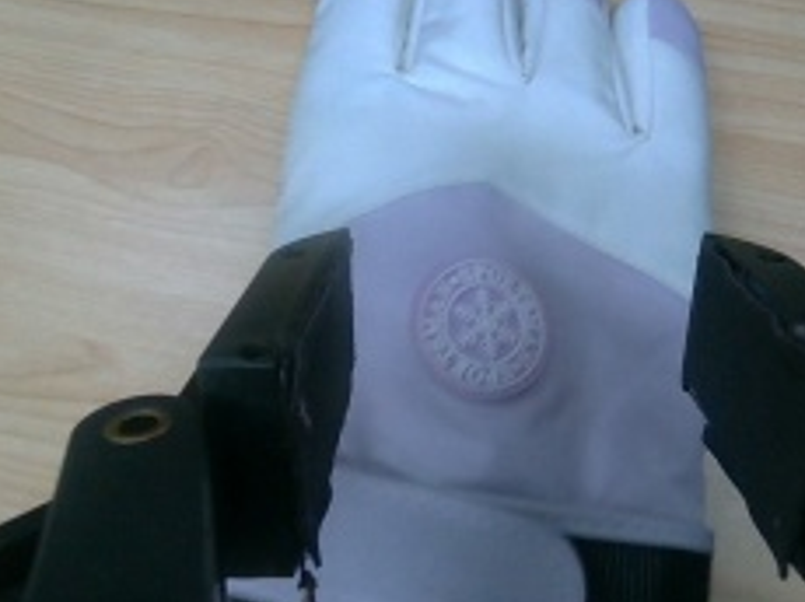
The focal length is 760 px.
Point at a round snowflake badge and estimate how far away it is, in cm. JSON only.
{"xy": [481, 323], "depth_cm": 15.4}
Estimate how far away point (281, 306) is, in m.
0.078
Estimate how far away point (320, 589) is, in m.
0.135
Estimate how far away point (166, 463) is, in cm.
6.0
